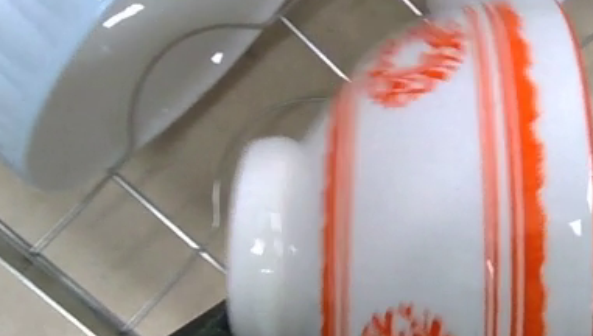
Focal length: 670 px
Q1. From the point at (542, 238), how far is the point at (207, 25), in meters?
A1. A string stretched from the point at (542, 238) to the point at (207, 25) would measure 0.17m.

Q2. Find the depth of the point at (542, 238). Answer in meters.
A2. The z-distance from the camera to the point at (542, 238) is 0.09m.

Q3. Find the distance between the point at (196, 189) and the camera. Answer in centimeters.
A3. Looking through the camera, the point at (196, 189) is about 29cm away.

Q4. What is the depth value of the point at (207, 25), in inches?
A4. The point at (207, 25) appears at a camera distance of 9in.

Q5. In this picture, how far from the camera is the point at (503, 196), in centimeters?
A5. From where the picture was taken, the point at (503, 196) is about 9cm away.

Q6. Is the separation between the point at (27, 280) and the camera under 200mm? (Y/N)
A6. N

